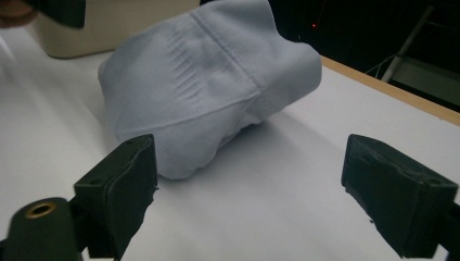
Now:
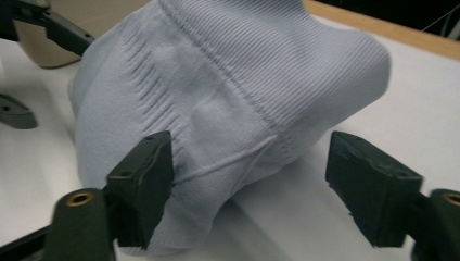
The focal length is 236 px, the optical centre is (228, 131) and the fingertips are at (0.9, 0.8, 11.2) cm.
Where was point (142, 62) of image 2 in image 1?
[178, 48]
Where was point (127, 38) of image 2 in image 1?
[165, 34]
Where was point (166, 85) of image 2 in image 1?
[193, 63]
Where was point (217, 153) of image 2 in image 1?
[225, 99]
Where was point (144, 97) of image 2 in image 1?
[178, 69]
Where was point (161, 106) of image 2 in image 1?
[188, 75]
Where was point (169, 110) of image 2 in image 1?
[193, 78]
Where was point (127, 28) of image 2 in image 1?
[163, 29]
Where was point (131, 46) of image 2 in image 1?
[170, 38]
